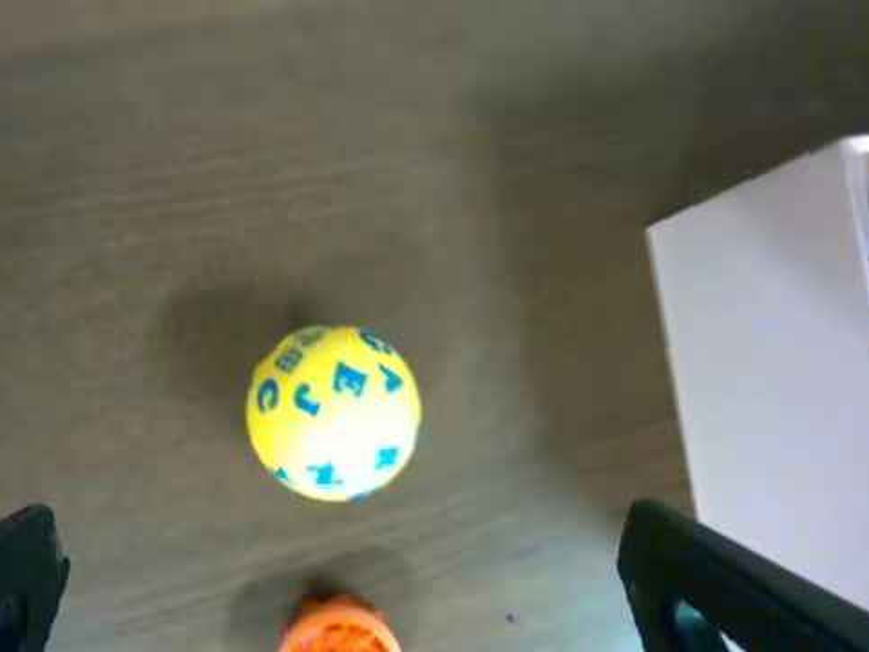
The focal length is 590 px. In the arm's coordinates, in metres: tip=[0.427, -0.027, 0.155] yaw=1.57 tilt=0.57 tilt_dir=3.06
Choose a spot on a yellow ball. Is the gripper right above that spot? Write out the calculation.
Yellow ball: at (332, 406)
Where the gripper would land: (328, 462)
Error right in the picture ≈ 0.001 m
Error up in the picture ≈ 0.019 m
Picture right, in the arm's axes = (cos(yaw), sin(yaw)) = (cos(1.57), sin(1.57)) = (0.001, 1.000)
Picture up, in the arm's axes = (-sin(yaw), cos(yaw)) = (-1.000, 0.001)
Move = error right · picture right + error up · picture up = 0.001 · (0.001, 1.000) + 0.019 · (-1.000, 0.001) = (-0.019, 0.001) m
New position = tip + move = (0.427, -0.027) + (-0.019, 0.001) = (0.408, -0.026) m
Distance to move = √((-0.019)² + 0.001²) = 0.019 m
Lined up (within 0.02 m)? 0.019 < 0.02, so yes
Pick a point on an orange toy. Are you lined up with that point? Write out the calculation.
Orange toy: at (339, 625)
Where the gripper would land: (328, 462)
Error right in the picture ≈ 0.006 m
Error up in the picture ≈ -0.068 m
Picture right, in the arm's axes = (cos(yaw), sin(yaw)) = (cos(1.57), sin(1.57)) = (0.001, 1.000)
Picture up, in the arm's axes = (-sin(yaw), cos(yaw)) = (-1.000, 0.001)
Move = error right · picture right + error up · picture up = 0.006 · (0.001, 1.000) + (-0.068) · (-1.000, 0.001) = (0.068, 0.006) m
New position = tip + move = (0.427, -0.027) + (0.068, 0.006) = (0.495, -0.021) m
Distance to move = √(0.068² + 0.006²) = 0.068 m
Lined up (within 0.02 m)? 0.068 ≥ 0.02, so no
